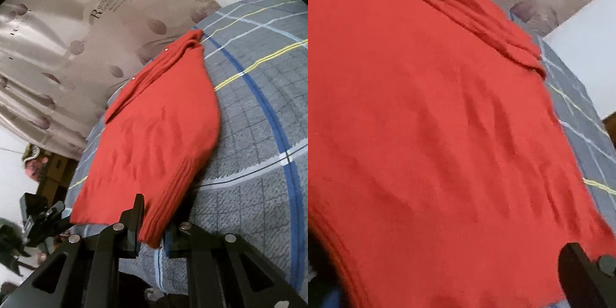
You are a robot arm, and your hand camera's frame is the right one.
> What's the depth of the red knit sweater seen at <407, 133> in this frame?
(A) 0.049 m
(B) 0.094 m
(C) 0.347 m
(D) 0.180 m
(D) 0.180 m
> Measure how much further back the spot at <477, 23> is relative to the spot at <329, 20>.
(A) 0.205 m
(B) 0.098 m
(A) 0.205 m
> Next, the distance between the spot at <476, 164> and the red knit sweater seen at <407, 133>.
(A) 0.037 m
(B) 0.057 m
(B) 0.057 m
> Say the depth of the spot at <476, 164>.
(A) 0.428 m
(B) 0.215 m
(B) 0.215 m
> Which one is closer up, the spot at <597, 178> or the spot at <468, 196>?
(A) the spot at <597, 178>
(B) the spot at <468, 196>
(B) the spot at <468, 196>
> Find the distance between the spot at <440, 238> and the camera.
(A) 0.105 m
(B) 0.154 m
(B) 0.154 m
